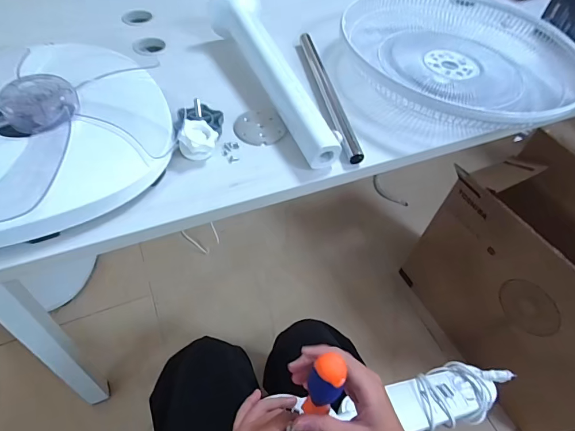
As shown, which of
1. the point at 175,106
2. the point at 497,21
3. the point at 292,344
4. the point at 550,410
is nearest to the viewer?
the point at 175,106

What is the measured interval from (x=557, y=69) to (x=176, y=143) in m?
0.70

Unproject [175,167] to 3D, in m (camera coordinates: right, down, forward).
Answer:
(-0.162, -0.069, 0.524)

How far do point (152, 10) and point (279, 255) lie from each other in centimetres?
80.4

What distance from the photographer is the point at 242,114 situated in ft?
1.99

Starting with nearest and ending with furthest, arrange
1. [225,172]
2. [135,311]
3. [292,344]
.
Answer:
[225,172], [292,344], [135,311]

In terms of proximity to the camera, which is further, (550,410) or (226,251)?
(226,251)

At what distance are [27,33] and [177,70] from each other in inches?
11.51

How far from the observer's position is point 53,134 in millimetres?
474

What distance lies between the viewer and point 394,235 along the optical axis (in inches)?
51.63

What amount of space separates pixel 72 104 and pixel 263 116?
275 millimetres

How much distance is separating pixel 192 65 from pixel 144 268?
2.573ft

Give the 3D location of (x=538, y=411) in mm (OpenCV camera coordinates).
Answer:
(658, 513, 950)

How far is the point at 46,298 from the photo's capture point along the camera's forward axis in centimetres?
104.1

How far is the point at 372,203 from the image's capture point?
133.1cm

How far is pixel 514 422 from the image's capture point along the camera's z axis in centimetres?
100.5

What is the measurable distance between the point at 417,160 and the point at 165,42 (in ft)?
1.75

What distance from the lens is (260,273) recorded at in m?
1.25

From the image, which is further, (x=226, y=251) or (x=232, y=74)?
(x=226, y=251)

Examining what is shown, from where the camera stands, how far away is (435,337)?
116.2 centimetres

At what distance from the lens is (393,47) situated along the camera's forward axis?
2.307 ft

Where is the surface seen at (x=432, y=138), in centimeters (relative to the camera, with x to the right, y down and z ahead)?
(24.0, -12.7, 60.8)

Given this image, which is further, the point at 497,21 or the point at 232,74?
the point at 497,21
